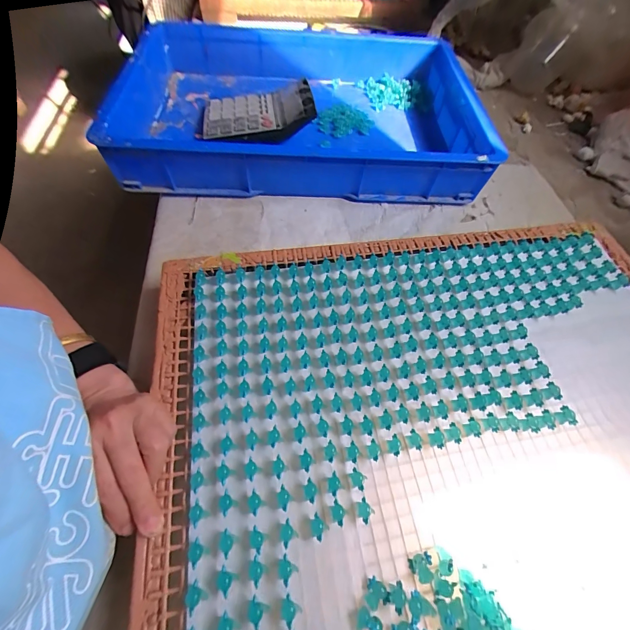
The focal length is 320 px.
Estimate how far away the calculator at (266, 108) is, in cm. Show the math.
Opposite edges: (201, 130), (315, 105)
Real size ≈ 21.6 cm
Size in pixels = sqrt((315 - 201)^2 + (130 - 105)^2) = 117 px
Depth = focal length * real size / size in pixels = 320 * 21.6 / 117 = 59.1 cm
